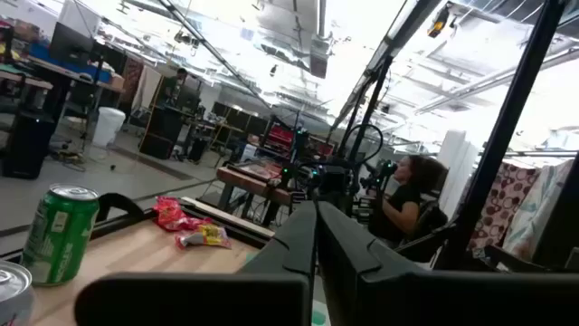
Question: The silver can at pixel (16, 294) and the green can at pixel (59, 236): which is further from the camera?
Answer: green can

Question: How long is the green can at pixel (59, 236) from one end to the other, in m? A rough figure will do. Number only.
Answer: 0.13

